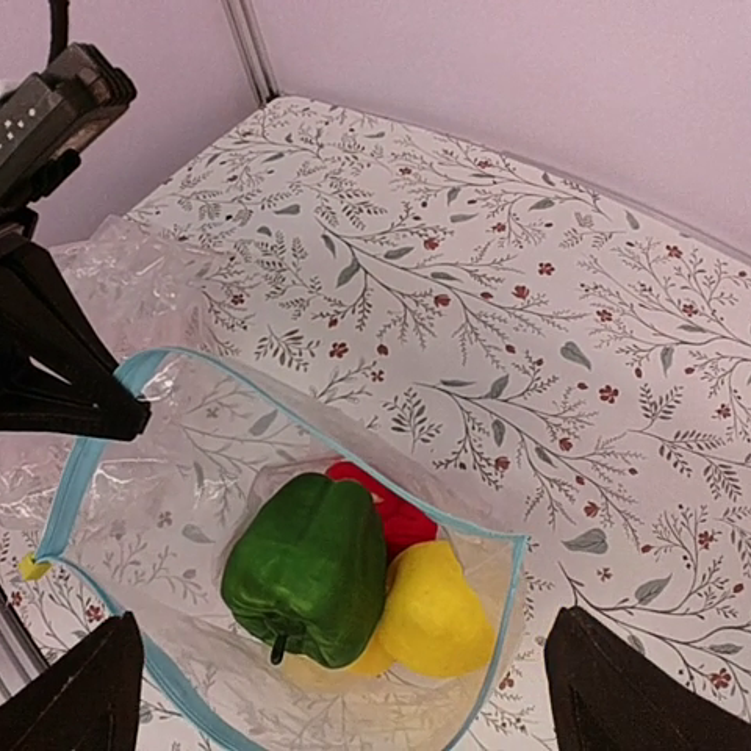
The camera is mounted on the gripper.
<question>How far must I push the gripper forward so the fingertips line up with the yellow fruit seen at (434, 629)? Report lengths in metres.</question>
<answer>0.098 meters</answer>
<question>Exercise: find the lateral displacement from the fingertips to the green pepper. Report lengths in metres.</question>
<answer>0.014 meters to the left</answer>
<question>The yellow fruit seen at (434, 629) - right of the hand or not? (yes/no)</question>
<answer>Yes</answer>
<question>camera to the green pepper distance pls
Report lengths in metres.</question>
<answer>0.218 meters</answer>
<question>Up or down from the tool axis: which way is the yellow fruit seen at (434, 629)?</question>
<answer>Down</answer>
